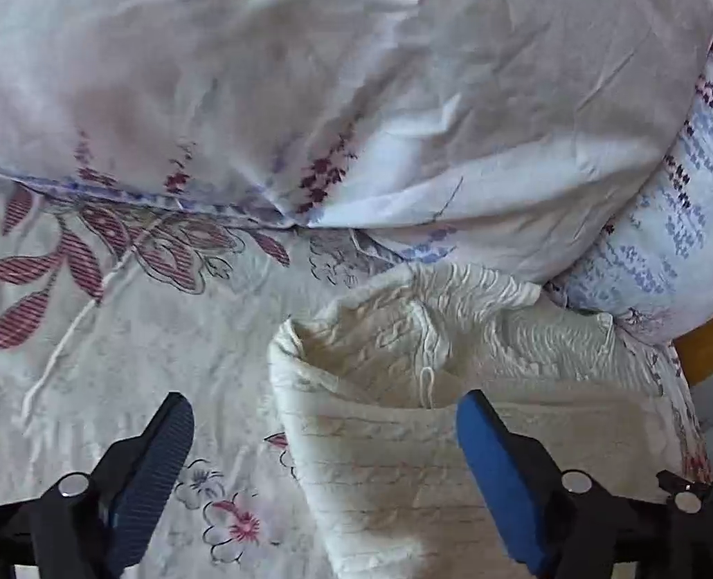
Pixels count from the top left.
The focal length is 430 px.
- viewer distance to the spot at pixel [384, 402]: 19.7 cm
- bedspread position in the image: [19, 393]
